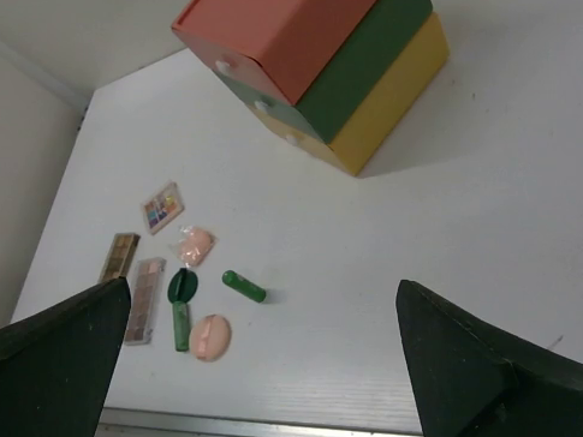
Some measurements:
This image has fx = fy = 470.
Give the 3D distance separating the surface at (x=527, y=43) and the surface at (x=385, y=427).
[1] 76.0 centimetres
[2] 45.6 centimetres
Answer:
2
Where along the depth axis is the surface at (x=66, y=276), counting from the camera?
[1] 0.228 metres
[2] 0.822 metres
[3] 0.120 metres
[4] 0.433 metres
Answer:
2
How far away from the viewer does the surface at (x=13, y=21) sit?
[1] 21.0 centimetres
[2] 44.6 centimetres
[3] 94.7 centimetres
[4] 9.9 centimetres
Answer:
3
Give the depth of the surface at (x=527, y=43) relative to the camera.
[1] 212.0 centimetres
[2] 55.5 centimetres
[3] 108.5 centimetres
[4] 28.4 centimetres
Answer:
2
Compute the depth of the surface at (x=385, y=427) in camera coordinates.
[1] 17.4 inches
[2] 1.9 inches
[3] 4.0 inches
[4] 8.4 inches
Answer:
1
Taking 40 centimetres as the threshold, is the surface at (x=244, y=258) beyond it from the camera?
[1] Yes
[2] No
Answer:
1
